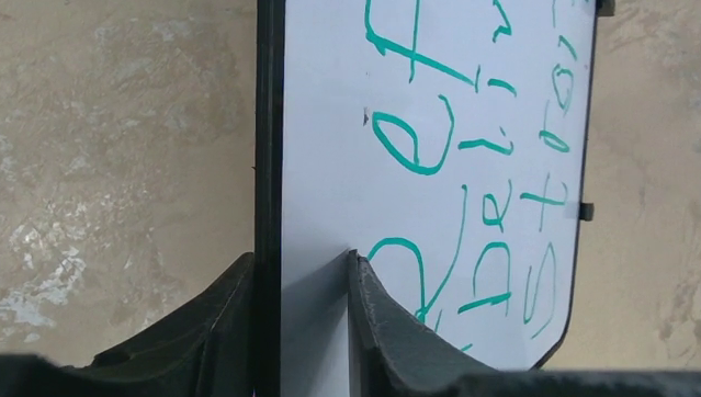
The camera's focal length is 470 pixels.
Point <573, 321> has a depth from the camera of 395 mm.
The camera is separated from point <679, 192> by 415 mm.
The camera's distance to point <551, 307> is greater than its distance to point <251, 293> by 192 mm.
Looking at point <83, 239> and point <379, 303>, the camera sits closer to point <379, 303>.
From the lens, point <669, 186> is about 411 mm away.
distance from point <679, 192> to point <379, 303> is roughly 417 mm
